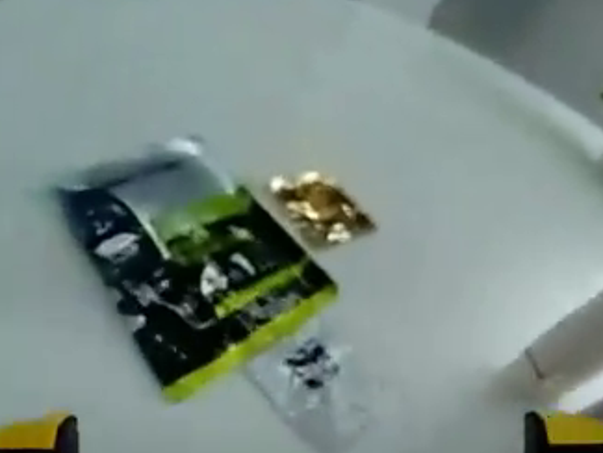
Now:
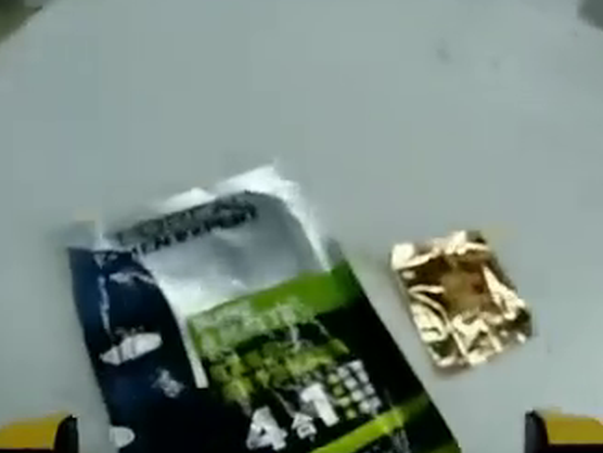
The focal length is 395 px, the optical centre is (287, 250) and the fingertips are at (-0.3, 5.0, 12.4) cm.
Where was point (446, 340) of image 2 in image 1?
[315, 230]
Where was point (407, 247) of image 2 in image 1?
[281, 180]
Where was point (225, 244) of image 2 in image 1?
[163, 179]
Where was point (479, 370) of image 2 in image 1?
[340, 247]
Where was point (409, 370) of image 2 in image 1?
[297, 245]
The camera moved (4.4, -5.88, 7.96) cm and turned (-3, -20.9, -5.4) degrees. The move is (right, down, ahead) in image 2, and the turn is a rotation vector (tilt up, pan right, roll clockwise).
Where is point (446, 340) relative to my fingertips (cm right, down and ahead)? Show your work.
Same point in image 1: (315, 230)
Lens distortion: large, but it mostly cancels out here
With the camera's turn undone = (315, 230) rotated by (3, 20.9, 5.4) degrees = (474, 216)
Shift in y = 216 - 340 = -124 px
Pixels from centre = 216 - 250 = -34 px
Depth = (focal length * move down - pixels from centre * move ahead) / shift = (395 * (-5.88) - (-34) * 7.96) / (-124) = (-2322.6 - (-270.64)) / (-124) = -2051.96 / (-124) = 16.5 cm
Right of the camera ≈ 7.2 cm
Down from the camera ≈ 4.1 cm
From the fingertips = (right, down, depth) - fingertips = (7.2, 4.1, 16.5) - (-0.3, 5.0, 12.4) = (7.5, -0.9, 4.1) cm
Would the fingertips close on that exact spot? no
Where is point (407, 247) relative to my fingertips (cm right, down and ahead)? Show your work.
Same point in image 1: (281, 180)
Lens distortion: small
With the camera's turn undone = (281, 180) rotated by (3, 20.9, 5.4) degrees = (440, 160)
Shift in y = 160 - 247 = -87 px
Pixels from centre = 160 - 250 = -90 px
Depth = (focal length * move down - pixels from centre * move ahead) / shift = (395 * (-5.88) - (-90) * 7.96) / (-87) = (-2322.6 - (-716.4)) / (-87) = -1606.2 / (-87) = 18.5 cm
Right of the camera ≈ 5.8 cm
Down from the camera ≈ -0.1 cm
From the fingertips = (right, down, depth) - fingertips = (5.8, -0.1, 18.5) - (-0.3, 5.0, 12.4) = (6.1, -5.1, 6.1) cm
Would the fingertips close on that exact spot? no
